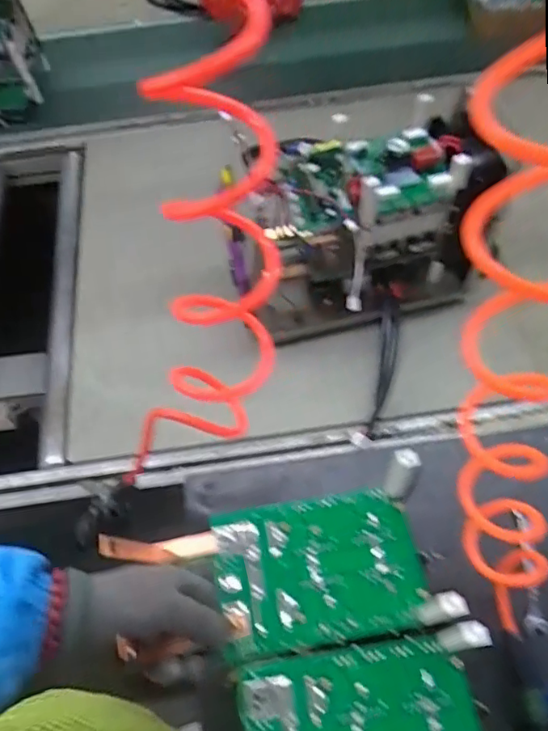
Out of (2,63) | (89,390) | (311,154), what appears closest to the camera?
(311,154)

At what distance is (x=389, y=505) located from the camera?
0.468 meters

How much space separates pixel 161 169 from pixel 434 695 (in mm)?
773

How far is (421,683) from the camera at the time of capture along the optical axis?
404mm

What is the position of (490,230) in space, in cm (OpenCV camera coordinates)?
(24.4, -15.3, 61.3)

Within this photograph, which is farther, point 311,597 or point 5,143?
point 5,143

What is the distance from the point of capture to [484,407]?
0.659 m

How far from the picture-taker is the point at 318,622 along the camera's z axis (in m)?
0.429

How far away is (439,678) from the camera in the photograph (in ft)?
1.325

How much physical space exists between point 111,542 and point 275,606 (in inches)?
5.58

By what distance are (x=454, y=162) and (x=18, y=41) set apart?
84.5 centimetres

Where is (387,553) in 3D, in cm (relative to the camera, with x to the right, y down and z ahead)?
(9.4, 15.6, 45.1)

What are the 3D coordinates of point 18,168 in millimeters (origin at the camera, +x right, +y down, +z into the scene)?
(-467, -360, 995)

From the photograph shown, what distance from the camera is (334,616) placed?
0.431 meters

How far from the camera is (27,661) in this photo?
0.356m

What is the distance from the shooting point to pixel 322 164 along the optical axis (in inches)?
23.77

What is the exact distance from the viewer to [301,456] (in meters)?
0.646

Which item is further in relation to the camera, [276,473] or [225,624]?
[276,473]

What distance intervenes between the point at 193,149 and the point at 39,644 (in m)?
0.817

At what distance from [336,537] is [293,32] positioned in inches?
32.72

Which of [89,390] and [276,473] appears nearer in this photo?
[276,473]

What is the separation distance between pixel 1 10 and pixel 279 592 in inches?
40.93

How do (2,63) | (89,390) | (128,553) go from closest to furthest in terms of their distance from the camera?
(128,553) < (89,390) < (2,63)
